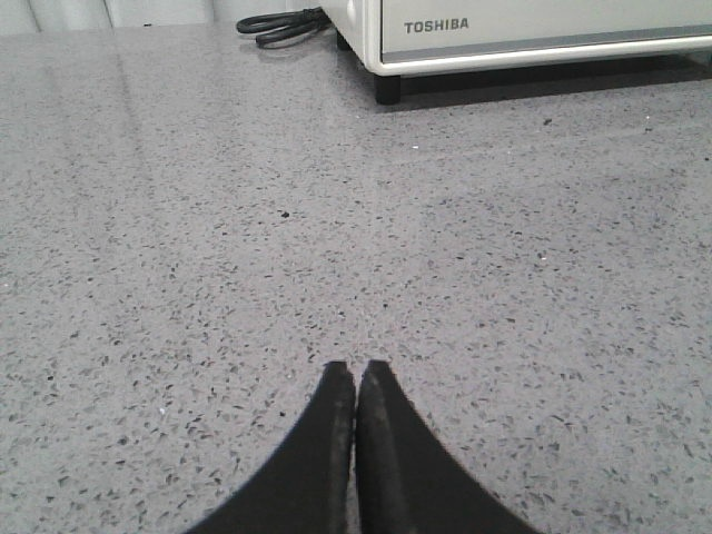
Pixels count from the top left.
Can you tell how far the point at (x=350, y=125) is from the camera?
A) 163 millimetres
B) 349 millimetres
B

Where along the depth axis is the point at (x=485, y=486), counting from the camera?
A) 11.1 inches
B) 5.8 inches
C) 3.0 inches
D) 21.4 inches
B

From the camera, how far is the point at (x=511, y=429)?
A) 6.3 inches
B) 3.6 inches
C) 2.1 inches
A

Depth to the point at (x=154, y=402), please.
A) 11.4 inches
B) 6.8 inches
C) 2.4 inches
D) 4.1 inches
B

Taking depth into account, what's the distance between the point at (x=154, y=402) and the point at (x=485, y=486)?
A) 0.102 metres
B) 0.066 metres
A

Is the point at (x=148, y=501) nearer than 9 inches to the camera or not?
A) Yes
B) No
A

